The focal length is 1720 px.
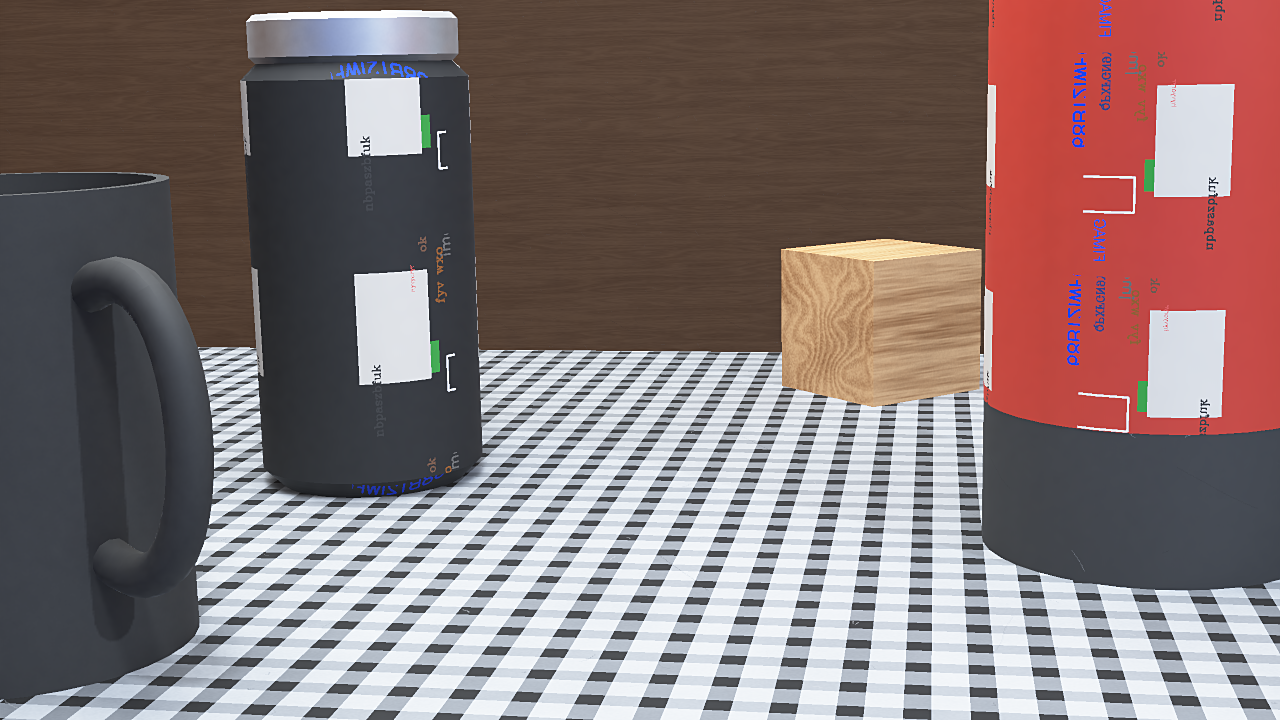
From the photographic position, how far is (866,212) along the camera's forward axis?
3518 mm

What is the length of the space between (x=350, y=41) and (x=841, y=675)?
0.249m

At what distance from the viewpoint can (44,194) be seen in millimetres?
361

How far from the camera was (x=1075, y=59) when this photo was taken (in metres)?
0.419

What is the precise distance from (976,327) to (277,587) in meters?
0.337

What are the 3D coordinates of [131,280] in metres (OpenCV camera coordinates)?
(-0.105, -0.016, 0.355)

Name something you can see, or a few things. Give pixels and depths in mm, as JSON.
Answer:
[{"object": "mug", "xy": [96, 433], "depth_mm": 375}, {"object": "block", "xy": [881, 320], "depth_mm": 656}]

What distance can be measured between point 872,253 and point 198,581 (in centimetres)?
31.9

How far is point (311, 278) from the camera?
1.715 ft

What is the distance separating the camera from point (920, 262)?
0.663 m

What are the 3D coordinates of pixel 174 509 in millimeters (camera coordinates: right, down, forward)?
(-96, 31, 355)

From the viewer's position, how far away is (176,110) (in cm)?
350.2

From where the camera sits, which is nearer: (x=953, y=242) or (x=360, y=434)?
(x=360, y=434)

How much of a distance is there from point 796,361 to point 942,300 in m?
0.065

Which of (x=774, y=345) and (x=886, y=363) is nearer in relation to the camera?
(x=886, y=363)

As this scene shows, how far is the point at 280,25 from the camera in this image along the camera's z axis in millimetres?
515

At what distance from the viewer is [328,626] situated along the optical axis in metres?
0.417

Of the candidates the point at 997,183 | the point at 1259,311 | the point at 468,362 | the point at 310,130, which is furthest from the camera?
the point at 468,362
